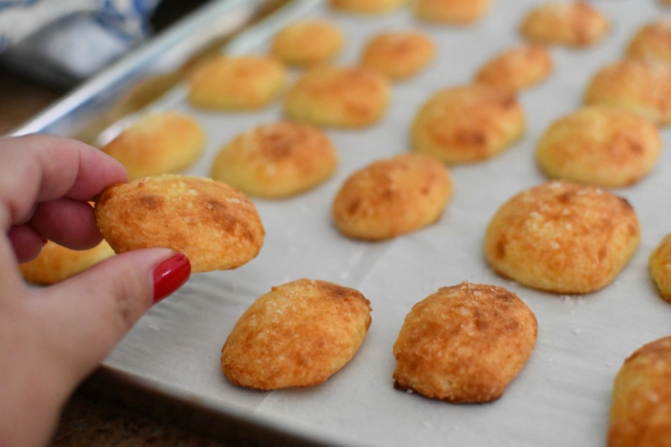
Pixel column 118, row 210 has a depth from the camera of 0.33m.
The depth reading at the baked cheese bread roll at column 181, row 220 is 0.33m.
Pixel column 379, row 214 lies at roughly 0.40m from the camera.
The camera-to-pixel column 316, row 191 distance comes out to 0.44m.
